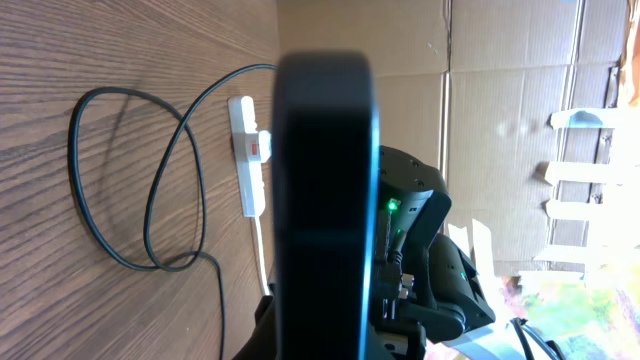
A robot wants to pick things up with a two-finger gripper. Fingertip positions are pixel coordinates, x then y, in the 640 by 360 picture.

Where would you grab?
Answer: [[138, 292], [151, 242]]

